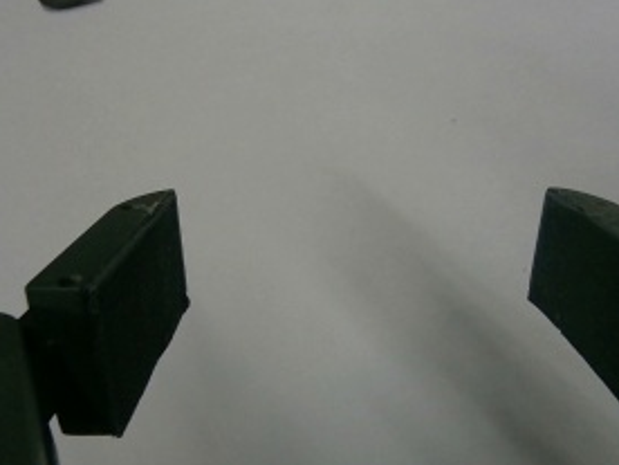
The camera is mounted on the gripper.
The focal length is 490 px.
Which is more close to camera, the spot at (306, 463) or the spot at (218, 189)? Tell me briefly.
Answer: The spot at (306, 463), I think.
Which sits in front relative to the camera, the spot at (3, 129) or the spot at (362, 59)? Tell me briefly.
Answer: The spot at (362, 59).
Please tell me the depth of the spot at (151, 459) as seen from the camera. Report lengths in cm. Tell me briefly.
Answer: About 15.0 centimetres.
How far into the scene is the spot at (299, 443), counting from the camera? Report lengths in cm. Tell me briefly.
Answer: The spot at (299, 443) sits about 13.9 centimetres away.
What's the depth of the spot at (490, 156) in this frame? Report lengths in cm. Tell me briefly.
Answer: 15.9 centimetres, roughly.
